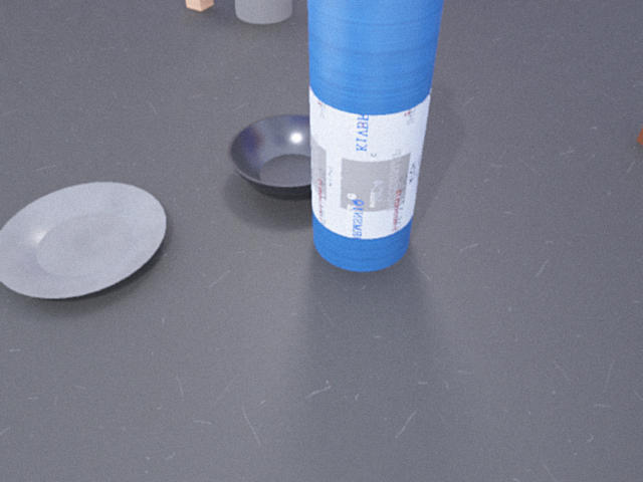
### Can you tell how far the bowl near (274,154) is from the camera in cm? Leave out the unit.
60.0

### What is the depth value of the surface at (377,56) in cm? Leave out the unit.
34.7

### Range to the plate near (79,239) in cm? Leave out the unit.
51.0

